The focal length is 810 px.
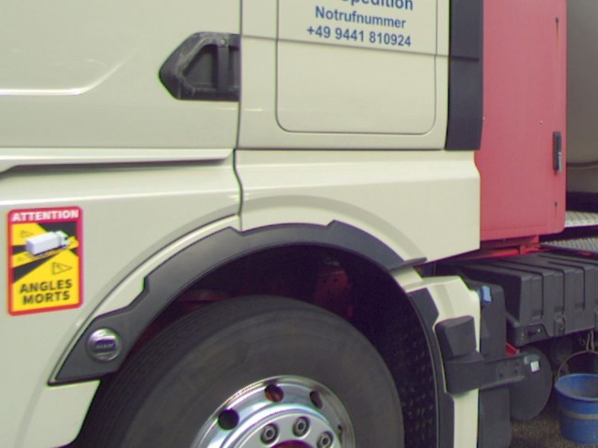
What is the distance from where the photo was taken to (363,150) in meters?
2.66

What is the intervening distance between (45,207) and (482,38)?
1497mm

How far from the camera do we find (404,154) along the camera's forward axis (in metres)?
2.74

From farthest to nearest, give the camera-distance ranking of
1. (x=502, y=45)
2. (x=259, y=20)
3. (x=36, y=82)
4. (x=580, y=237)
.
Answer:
(x=580, y=237)
(x=502, y=45)
(x=259, y=20)
(x=36, y=82)

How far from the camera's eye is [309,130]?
2.55 m

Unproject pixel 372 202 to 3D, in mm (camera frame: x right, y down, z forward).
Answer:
(238, -67, 2630)

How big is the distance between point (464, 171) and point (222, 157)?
129 cm

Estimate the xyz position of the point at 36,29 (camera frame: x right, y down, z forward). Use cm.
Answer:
(-64, -47, 217)

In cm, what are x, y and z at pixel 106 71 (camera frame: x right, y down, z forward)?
(-49, -39, 225)

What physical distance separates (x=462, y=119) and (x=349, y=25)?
55 centimetres

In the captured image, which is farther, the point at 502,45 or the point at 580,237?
the point at 580,237

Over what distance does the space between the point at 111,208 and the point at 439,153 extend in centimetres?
112

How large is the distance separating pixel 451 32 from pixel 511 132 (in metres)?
0.76

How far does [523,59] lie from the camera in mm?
3348

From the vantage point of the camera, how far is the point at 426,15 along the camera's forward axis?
8.92 feet

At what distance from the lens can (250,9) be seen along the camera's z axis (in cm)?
241

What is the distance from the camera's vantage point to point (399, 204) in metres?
2.68

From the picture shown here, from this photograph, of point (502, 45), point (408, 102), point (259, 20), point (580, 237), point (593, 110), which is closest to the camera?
point (259, 20)

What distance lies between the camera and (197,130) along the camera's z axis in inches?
94.4

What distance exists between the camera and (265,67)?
239 cm

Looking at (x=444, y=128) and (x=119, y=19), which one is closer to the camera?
(x=119, y=19)

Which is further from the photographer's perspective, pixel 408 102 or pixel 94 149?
pixel 408 102

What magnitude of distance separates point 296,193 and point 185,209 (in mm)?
346
